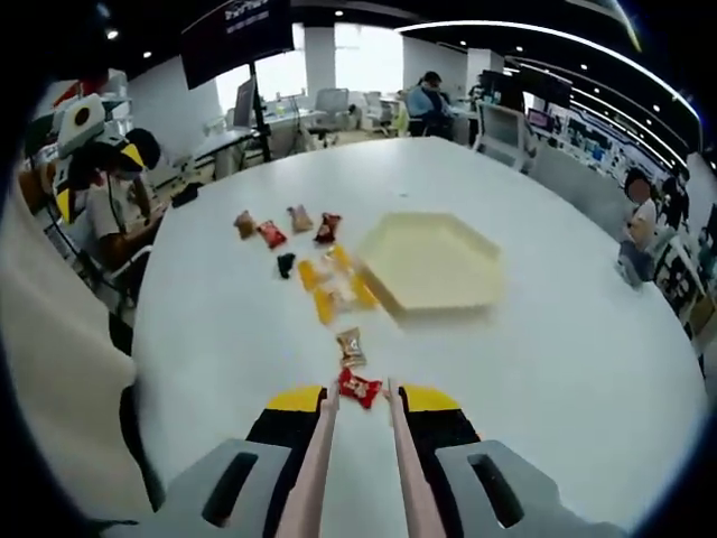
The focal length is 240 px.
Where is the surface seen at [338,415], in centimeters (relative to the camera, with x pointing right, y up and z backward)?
(-2.3, -13.2, -20.0)

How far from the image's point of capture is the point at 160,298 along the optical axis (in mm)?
297

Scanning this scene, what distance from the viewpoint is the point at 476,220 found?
435 mm

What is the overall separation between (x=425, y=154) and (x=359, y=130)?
173.46 inches

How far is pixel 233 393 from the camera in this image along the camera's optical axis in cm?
20.8

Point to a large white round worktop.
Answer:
(583, 371)

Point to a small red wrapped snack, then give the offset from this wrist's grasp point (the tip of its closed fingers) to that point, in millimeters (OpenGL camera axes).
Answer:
(359, 388), offset (-15, -50, -82)

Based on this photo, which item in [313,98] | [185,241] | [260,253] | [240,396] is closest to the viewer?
[240,396]

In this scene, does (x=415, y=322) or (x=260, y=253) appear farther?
(x=260, y=253)

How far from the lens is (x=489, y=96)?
98.75 inches

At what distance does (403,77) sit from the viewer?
3792mm

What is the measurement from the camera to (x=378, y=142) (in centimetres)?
84.5

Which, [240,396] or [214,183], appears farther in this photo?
[214,183]

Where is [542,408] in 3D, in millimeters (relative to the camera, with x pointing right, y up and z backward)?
(205, -149, -182)

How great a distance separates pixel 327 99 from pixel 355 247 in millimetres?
3021

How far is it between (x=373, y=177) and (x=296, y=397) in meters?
0.574

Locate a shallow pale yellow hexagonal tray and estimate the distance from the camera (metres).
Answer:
[433, 261], 0.340 metres

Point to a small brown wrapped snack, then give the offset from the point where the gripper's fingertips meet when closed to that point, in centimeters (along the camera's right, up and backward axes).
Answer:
(351,345), offset (-2.4, -1.7, -12.0)

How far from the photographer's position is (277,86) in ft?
10.332

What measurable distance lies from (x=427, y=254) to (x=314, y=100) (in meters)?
4.886

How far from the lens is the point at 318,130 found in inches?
91.69
